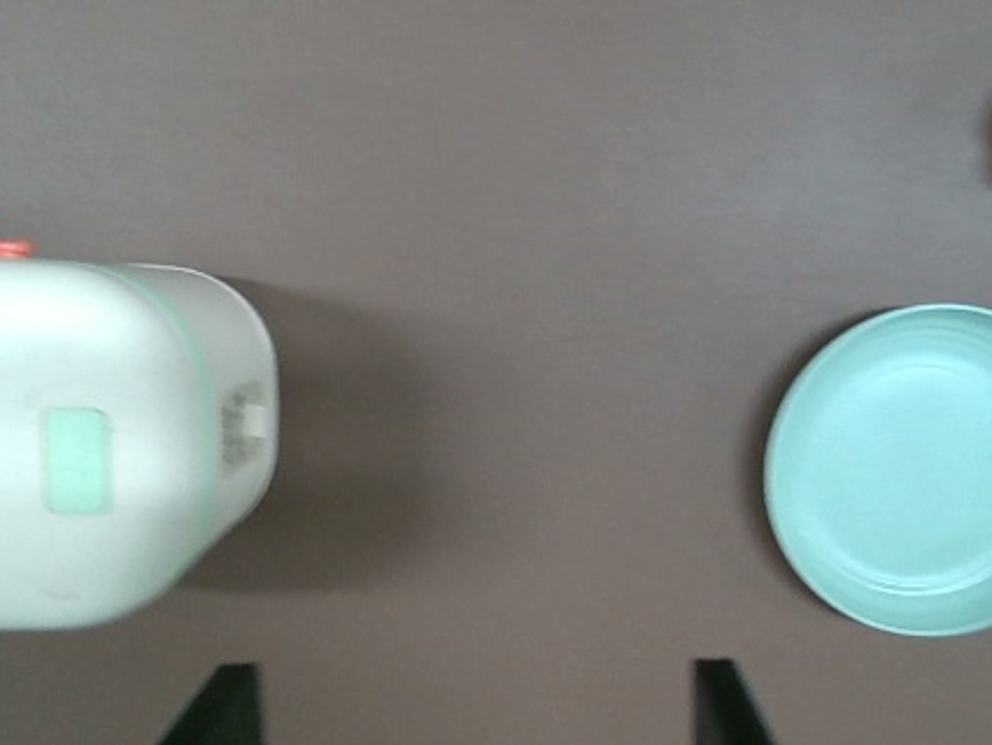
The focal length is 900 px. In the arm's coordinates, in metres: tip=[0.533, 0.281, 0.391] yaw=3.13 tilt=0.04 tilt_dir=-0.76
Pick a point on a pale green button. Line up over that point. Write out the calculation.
Pale green button: pixel (78, 431)
Going straight down, the gripper lands at: (549, 381)
Gap right in the image: about -0.189 m
Gap up in the image: about 0.006 m, ignoring height (the point only appears below the landing spot because of the viewpoint)
Image right, in the arm's axes = (cos(yaw), sin(yaw)) = (cos(3.13), sin(3.13)) = (-1.000, 0.012)
Image up, in the arm's axes = (-sin(yaw), cos(yaw)) = (-0.012, -1.000)
Move = gap right * image right + gap up * image up = -0.189 * (-1.000, 0.012) + 0.006 * (-0.012, -1.000) = (0.189, -0.008) m
Goal = tip + move = (0.533, 0.281) + (0.189, -0.008) = (0.722, 0.273) m
Distance to move = sqrt(0.189^2 + (-0.008)^2) = 0.189 m
Lined up before the move (within 0.02 m)? 0.189 >= 0.02, so no
